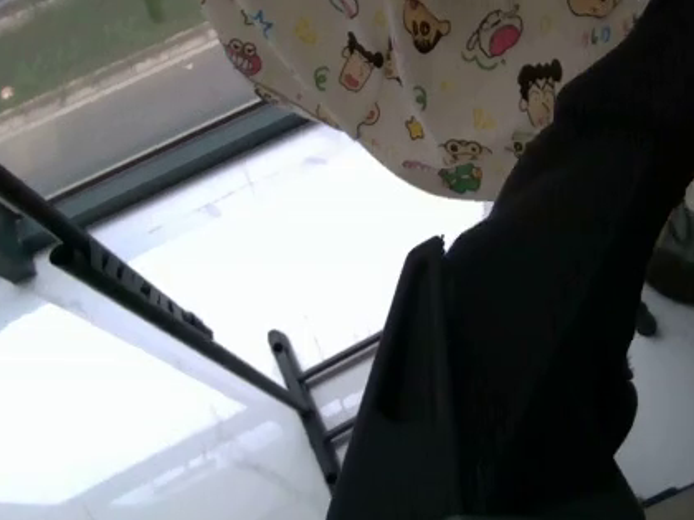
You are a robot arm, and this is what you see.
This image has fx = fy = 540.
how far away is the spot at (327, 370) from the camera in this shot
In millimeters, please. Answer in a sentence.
The z-distance from the camera to the spot at (327, 370) is 1185 mm.

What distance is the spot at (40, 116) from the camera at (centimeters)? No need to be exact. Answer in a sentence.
The camera sees the spot at (40, 116) at a depth of 138 cm.

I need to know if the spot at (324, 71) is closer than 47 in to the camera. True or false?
True

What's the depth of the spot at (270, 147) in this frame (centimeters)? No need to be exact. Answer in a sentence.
The camera is separated from the spot at (270, 147) by 153 cm.

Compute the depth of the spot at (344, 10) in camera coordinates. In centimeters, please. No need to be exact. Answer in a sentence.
The distance between the lens and the spot at (344, 10) is 48 cm.

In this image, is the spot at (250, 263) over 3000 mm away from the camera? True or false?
False

